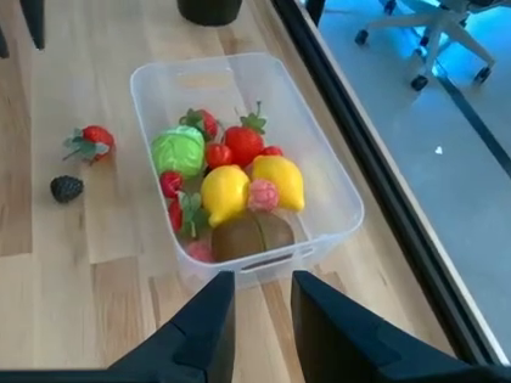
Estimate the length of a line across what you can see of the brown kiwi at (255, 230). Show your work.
Physical span: about 6.4 cm
Opposite edges: (212, 243), (287, 222)
Apparent span = sqrt((287 - 212)^2 + (243 - 222)^2) = 78 px
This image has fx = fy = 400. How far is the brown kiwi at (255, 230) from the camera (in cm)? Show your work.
Distance = focal length * physical span / apparent span = 400 * 6.4 / 78 = 32.8 cm
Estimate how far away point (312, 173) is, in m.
0.35
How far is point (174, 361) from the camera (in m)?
0.06
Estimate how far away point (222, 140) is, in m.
0.37
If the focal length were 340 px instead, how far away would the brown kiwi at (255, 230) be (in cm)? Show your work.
Distance = focal length * physical span / apparent span = 340 * 6.4 / 78 = 27.9 cm
